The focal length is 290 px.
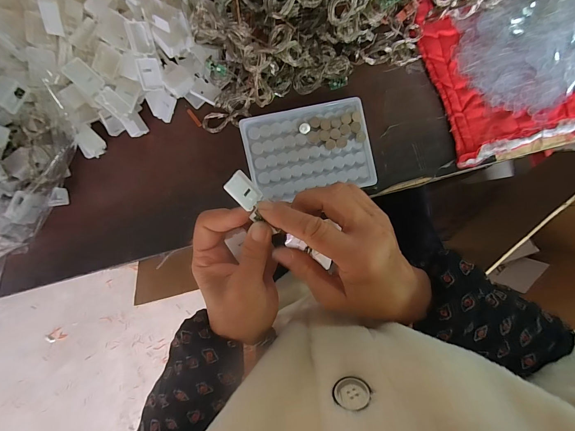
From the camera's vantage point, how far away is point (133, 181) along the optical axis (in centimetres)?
31.4

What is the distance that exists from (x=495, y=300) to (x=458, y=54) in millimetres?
260

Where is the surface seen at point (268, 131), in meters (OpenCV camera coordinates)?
(-0.019, -0.088, 0.303)

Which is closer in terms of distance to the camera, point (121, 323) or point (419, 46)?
point (419, 46)

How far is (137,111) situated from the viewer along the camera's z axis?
1.018 ft

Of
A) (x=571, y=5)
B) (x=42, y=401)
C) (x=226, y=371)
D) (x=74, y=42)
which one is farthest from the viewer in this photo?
(x=42, y=401)

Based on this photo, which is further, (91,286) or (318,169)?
(91,286)

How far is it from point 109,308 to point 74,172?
0.912 meters

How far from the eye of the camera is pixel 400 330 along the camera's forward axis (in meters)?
0.213

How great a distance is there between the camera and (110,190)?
0.312 m

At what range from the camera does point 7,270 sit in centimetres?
31.1

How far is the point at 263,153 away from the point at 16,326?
50.81 inches

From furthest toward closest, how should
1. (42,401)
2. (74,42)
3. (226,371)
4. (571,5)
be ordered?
(42,401)
(571,5)
(74,42)
(226,371)

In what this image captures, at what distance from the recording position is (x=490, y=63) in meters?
0.307

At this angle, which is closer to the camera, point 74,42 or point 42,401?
point 74,42

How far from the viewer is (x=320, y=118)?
0.300 m

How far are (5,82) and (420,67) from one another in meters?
0.395

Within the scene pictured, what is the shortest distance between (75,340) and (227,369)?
1.104 metres

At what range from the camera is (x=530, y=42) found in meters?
0.298

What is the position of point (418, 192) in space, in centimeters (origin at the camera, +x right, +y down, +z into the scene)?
(21.0, -3.6, 45.0)

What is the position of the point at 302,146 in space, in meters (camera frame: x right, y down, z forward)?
(0.016, -0.073, 0.303)

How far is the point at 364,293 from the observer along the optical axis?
8.21 inches

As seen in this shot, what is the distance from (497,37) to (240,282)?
0.369 meters
